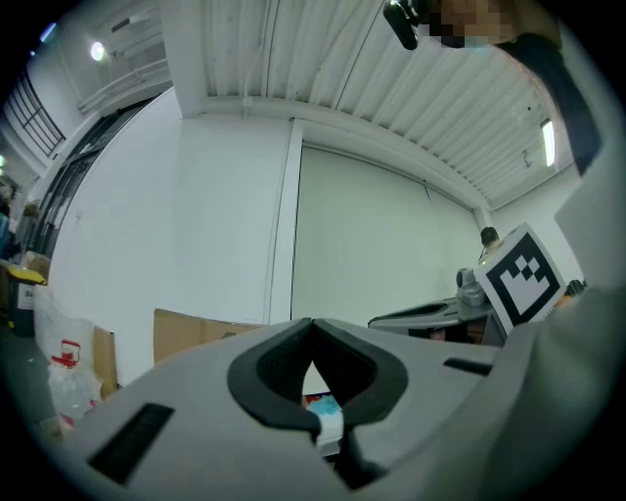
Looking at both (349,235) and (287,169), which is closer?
(287,169)

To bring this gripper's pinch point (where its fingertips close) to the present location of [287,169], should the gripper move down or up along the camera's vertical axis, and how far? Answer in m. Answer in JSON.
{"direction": "up", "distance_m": 0.599}

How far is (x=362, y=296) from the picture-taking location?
1.019 metres

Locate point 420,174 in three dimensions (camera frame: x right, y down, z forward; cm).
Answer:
(151.3, -103.9, 168.1)

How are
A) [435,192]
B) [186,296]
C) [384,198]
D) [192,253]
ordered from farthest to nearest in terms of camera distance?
1. [435,192]
2. [384,198]
3. [192,253]
4. [186,296]

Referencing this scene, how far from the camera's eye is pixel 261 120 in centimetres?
111.6

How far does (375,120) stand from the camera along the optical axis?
4.348ft

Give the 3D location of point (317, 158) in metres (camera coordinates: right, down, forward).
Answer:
(0.050, -0.914, 1.355)

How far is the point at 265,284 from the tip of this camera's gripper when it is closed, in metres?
0.655

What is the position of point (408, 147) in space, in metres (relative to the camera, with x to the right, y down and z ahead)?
(1.237, -1.307, 1.487)

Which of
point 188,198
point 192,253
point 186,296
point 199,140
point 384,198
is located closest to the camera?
point 186,296

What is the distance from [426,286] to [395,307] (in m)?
0.495

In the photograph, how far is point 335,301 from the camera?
959 millimetres

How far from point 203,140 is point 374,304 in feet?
6.216

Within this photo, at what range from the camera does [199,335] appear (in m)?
0.521

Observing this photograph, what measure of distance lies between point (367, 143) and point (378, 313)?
1.701 meters

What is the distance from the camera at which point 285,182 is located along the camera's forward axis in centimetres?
90.3

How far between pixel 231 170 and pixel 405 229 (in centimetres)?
161.2

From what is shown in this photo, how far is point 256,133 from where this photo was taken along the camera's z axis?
1.037 metres

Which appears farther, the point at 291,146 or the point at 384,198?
the point at 384,198

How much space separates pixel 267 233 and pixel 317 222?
0.445m

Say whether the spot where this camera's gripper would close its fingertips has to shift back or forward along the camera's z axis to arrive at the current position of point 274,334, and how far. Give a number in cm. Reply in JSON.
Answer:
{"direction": "back", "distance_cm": 3.0}

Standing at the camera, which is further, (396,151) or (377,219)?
(396,151)

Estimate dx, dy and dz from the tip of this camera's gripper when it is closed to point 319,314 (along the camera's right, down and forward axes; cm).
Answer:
(3.7, 37.3, 79.2)

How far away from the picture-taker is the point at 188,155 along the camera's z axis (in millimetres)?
815

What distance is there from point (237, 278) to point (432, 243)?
75.87 inches

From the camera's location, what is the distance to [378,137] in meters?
1.381
